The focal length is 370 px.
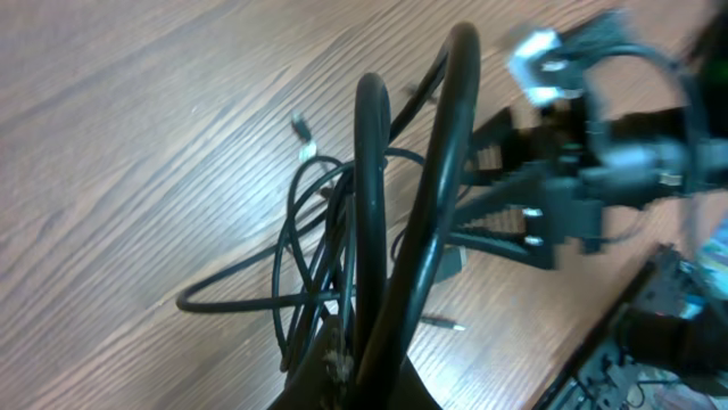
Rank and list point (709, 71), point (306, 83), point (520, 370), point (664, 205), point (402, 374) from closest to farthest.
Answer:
1. point (402, 374)
2. point (709, 71)
3. point (306, 83)
4. point (520, 370)
5. point (664, 205)

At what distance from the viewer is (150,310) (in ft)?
1.123

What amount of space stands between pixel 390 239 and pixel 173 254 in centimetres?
22.3

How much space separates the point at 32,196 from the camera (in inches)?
12.91

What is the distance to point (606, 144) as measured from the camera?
0.718 ft

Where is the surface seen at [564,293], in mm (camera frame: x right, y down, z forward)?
(260, 114, 477)

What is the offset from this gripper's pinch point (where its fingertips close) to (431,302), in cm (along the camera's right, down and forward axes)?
(7.7, 7.7, 32.7)

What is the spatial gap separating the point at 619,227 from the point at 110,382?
0.630 meters

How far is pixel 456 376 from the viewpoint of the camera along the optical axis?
0.420m

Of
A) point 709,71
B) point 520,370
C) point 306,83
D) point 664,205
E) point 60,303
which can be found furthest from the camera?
point 664,205

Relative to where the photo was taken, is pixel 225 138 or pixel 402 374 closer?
pixel 402 374

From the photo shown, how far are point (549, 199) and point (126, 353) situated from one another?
1.213 ft

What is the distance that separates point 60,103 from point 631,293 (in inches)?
27.44

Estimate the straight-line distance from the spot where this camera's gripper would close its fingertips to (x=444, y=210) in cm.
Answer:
4.7

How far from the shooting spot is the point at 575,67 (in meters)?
0.195

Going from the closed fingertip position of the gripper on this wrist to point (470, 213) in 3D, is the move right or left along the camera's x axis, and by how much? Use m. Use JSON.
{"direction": "right", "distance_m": 0.066}

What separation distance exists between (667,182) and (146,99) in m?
0.434

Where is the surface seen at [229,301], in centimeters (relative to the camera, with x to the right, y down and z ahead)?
(-13.3, 9.4, 36.2)

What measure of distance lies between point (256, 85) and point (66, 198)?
0.209 m

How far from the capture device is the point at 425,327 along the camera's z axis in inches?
16.42

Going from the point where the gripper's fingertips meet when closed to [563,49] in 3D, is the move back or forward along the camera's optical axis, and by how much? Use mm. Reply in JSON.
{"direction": "forward", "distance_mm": 95}

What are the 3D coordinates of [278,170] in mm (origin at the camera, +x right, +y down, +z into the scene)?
(-92, -38, 393)

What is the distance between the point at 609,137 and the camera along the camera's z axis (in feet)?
0.726

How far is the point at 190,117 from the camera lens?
375mm

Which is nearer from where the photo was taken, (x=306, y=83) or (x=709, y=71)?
(x=709, y=71)

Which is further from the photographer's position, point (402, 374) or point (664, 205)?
point (664, 205)

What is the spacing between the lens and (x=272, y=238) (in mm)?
382
